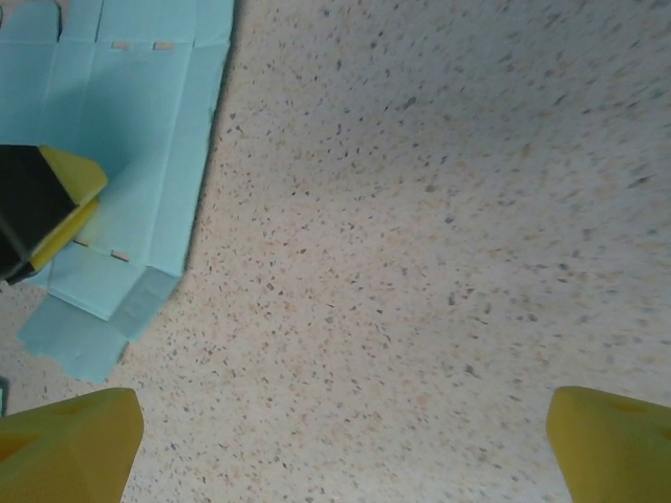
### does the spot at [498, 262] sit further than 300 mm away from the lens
No.

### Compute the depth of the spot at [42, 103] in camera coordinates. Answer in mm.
330 mm.

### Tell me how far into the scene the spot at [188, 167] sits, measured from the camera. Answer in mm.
259 mm.

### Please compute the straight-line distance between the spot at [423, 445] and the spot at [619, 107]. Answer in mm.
167 mm.

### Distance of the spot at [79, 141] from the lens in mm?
307 mm.

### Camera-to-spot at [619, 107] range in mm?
162 mm.

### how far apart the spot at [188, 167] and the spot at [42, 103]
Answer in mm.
175 mm.

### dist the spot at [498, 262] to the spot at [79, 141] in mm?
308 mm.

